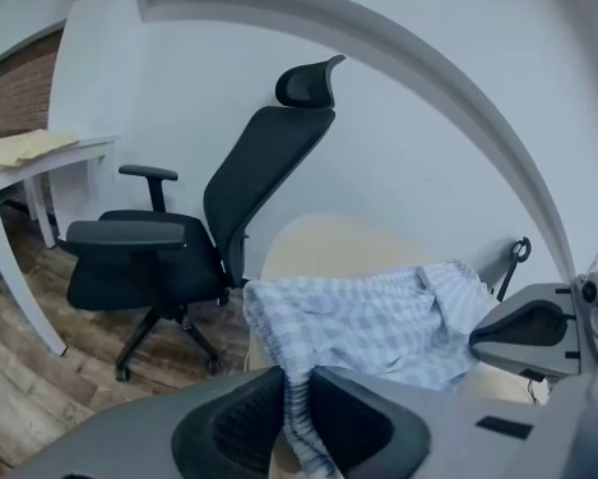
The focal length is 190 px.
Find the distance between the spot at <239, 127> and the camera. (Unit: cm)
77.1 cm
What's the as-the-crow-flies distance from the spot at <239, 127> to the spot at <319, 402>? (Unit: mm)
934 mm
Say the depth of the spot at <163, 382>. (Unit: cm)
52.7 cm
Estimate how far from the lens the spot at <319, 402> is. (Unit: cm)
7.7 cm
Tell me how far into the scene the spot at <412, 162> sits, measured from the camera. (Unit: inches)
33.3 in
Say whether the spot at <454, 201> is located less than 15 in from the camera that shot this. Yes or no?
no
